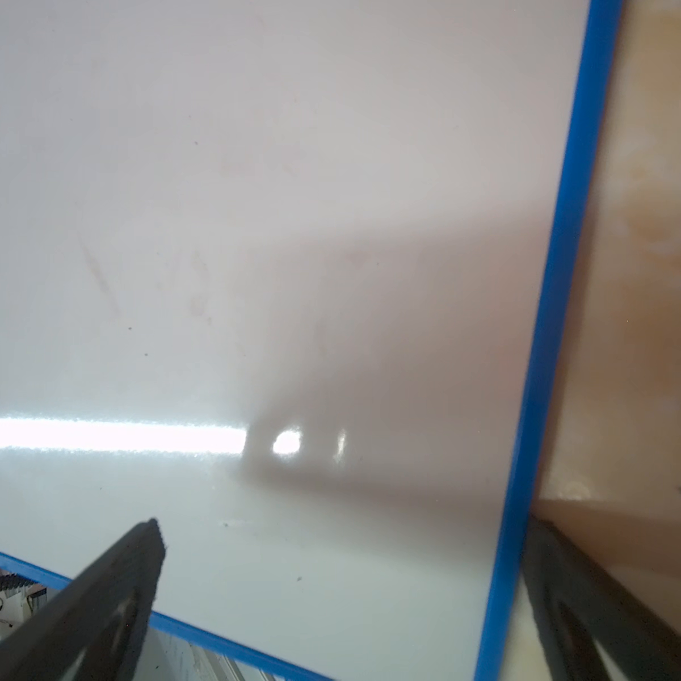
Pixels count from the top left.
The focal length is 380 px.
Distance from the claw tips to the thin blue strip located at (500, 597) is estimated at 46 millimetres.
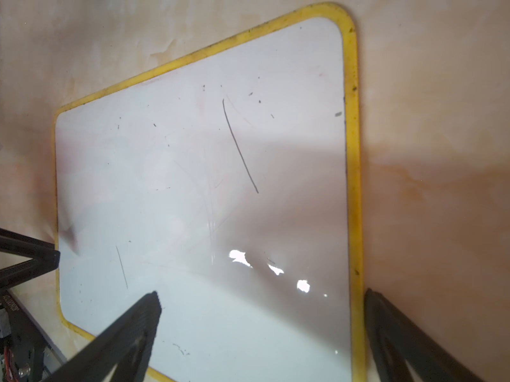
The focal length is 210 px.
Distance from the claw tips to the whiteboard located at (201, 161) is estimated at 84 millimetres.
